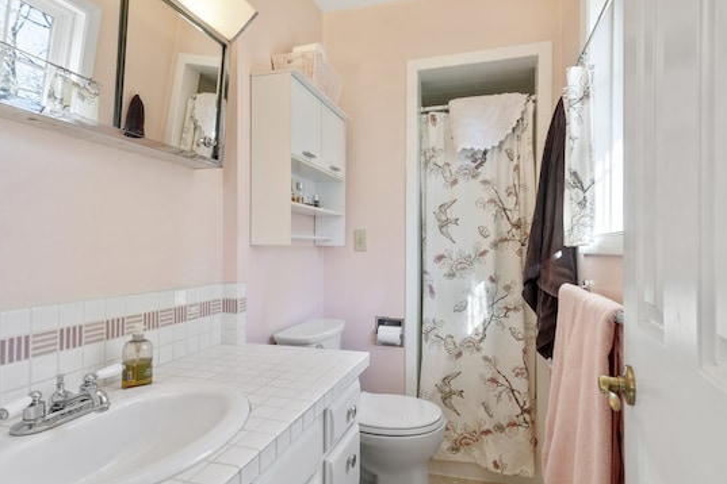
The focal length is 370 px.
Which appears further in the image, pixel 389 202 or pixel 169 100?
pixel 389 202

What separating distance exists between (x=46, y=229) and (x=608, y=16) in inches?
69.7

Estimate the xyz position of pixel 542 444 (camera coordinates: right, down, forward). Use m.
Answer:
(0.91, 1.03, 1.80)

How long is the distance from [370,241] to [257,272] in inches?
28.7

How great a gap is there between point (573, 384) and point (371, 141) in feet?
5.21

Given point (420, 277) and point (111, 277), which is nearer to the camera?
point (111, 277)

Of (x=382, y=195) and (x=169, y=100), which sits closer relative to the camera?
(x=169, y=100)

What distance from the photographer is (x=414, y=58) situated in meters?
2.09

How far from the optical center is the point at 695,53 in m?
0.42

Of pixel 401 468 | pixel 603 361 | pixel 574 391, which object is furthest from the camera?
pixel 401 468

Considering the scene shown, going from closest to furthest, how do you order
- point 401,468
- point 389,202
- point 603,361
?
1. point 603,361
2. point 401,468
3. point 389,202

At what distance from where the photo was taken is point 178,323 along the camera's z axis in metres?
1.25

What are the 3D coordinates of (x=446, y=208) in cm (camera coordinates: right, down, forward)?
(47, -18, 207)

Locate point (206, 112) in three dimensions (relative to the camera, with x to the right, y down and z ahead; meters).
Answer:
(-0.53, -0.44, 1.29)

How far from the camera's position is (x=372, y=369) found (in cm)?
208

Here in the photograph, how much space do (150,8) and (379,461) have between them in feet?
5.84

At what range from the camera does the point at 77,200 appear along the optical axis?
3.16ft

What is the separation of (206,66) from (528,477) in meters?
2.34

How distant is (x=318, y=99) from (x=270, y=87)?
11.4 inches

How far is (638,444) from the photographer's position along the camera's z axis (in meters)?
0.60

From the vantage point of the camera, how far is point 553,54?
1856 millimetres

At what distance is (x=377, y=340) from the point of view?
206 centimetres

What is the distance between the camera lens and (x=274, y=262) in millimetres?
1718
